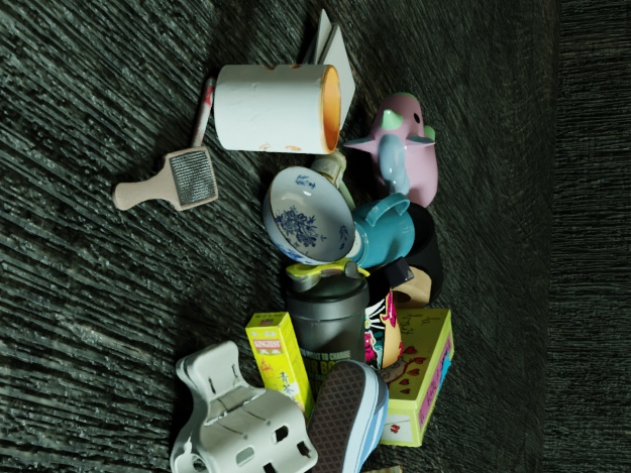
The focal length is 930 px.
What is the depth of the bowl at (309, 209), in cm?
100.2
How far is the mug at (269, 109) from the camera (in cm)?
88.5
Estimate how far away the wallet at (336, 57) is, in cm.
110.5
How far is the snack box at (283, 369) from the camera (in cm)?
99.4
